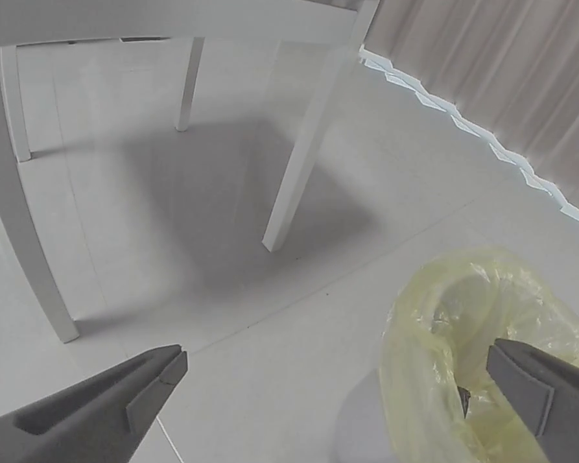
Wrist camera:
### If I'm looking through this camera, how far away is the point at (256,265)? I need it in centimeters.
It's roughly 54.3cm from the lens.

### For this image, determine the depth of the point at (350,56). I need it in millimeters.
Roughly 335mm.

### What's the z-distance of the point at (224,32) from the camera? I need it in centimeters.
23.2cm.

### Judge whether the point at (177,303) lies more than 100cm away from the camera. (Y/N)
N.

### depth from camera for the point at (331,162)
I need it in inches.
31.8in from the camera.

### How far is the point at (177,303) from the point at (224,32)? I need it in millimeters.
They're about 357mm apart.

